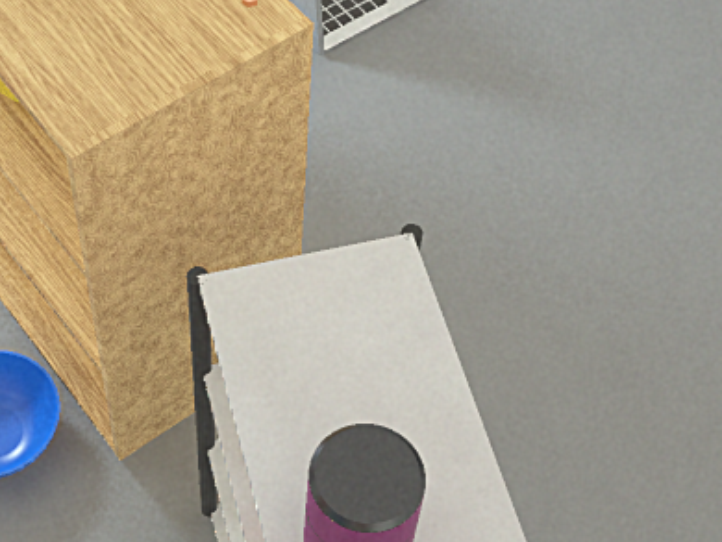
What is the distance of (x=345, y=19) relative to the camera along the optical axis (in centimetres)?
185.6

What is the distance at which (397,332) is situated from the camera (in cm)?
111.3

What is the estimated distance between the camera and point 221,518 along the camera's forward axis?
1486mm

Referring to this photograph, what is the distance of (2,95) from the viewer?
4.357 feet

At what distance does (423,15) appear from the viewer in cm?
188.5

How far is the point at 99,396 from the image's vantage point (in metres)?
1.548
